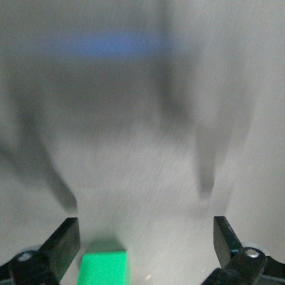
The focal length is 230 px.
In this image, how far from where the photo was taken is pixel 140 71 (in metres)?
0.107

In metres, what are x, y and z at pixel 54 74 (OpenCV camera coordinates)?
(-0.040, -0.030, 0.107)

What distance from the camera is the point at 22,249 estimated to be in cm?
17.6

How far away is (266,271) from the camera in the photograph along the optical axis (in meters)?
0.094

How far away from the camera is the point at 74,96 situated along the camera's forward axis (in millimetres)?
113

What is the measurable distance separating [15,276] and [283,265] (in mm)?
115

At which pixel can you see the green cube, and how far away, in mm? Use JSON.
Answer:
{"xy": [105, 262], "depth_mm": 171}

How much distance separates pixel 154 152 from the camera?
132 mm

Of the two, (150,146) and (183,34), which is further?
(150,146)

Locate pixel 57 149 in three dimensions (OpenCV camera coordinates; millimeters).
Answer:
(-46, 4, 129)

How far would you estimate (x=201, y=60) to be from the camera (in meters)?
0.104

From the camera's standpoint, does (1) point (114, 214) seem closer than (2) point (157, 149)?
No

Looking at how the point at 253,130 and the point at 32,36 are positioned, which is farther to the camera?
the point at 253,130

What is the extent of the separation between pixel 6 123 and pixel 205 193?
12.3cm

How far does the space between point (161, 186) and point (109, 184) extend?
0.107 ft

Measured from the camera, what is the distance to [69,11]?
94 millimetres

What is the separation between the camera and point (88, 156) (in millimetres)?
132

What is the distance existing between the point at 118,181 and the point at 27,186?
55 millimetres
